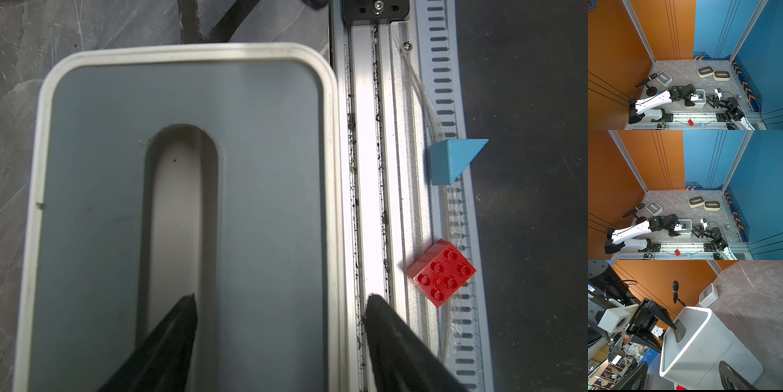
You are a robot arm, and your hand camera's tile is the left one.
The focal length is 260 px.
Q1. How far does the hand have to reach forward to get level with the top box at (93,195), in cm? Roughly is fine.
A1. 2

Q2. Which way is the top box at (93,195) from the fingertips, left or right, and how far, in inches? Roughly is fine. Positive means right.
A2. -3

